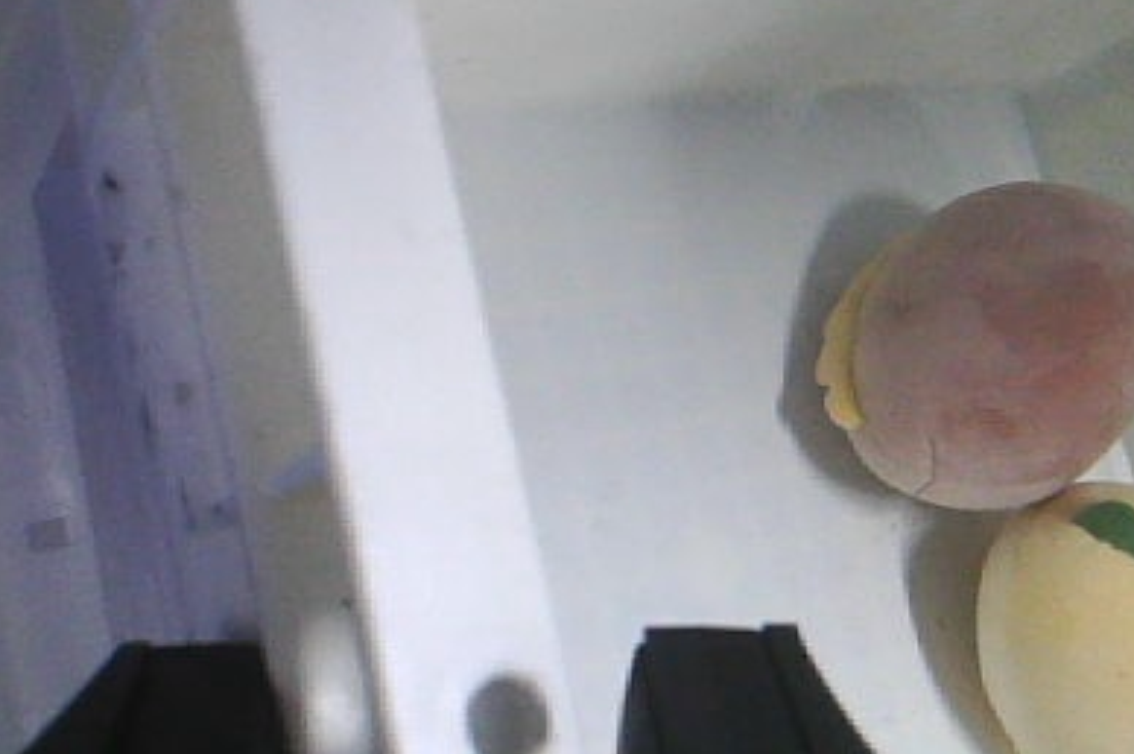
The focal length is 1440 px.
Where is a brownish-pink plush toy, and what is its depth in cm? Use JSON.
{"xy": [995, 343], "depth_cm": 34.8}
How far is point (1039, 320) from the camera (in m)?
0.35
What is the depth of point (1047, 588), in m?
0.34
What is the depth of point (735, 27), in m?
0.36
